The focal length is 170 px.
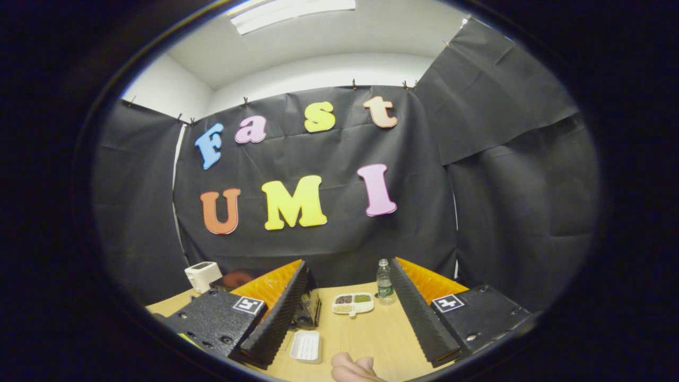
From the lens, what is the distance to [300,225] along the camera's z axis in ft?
2.954

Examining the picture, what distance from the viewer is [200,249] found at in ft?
2.447

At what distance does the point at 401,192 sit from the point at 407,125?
49.2 centimetres

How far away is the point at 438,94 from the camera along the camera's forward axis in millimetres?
744

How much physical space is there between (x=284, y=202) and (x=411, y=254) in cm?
79.5

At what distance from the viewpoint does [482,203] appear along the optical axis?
2.096 ft

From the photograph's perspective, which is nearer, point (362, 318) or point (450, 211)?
point (362, 318)

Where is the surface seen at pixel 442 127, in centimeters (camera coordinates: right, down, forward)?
(61.2, -46.1, 83.3)

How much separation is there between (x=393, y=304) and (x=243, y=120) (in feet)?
4.877

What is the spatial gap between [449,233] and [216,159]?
1.581m

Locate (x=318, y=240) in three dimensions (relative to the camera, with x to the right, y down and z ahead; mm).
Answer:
(-124, 280, 883)

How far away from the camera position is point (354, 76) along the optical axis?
42.55 inches

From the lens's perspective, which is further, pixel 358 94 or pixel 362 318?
pixel 358 94

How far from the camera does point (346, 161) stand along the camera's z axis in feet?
3.125

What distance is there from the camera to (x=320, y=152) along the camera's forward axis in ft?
3.173

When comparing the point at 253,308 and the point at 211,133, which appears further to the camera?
the point at 211,133

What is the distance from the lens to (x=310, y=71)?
1130 millimetres

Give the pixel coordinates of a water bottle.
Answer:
[385,281]
